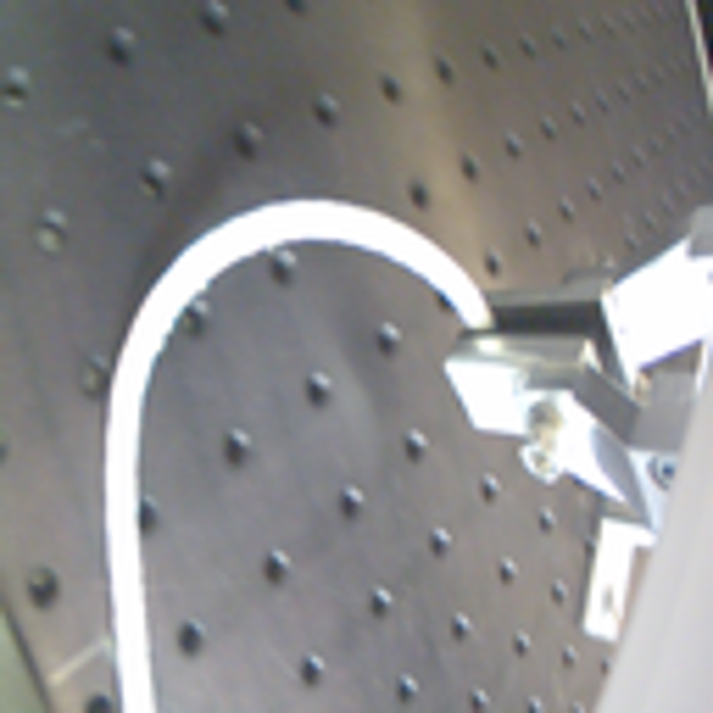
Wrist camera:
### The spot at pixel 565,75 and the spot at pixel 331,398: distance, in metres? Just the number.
0.150

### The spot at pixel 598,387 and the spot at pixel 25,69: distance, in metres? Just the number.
0.124

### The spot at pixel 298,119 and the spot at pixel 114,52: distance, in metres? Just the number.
0.048

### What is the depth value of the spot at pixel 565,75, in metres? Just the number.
0.219

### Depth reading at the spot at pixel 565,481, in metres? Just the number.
0.211

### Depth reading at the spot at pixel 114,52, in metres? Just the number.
0.119

